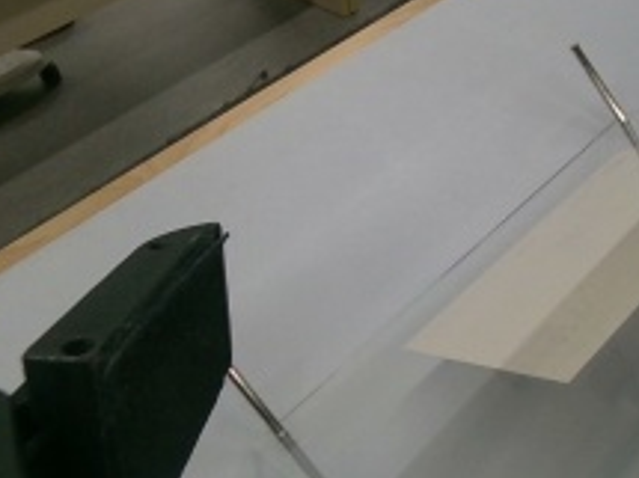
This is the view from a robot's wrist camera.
* **which nearer the spot at [99, 158] vs the spot at [25, 325]:** The spot at [25, 325].
* **which nearer the spot at [387, 357] vs the spot at [233, 227]:** The spot at [387, 357].
* **which nearer the spot at [322, 129] vs the spot at [358, 13]:** The spot at [322, 129].
* **distance from the spot at [322, 129] to the spot at [25, 325]:** 0.24 meters.
* **the spot at [194, 143] depth (from camera):** 0.55 meters.
* **3D distance between the spot at [358, 13] and the spot at [194, 143]:** 1.37 meters.
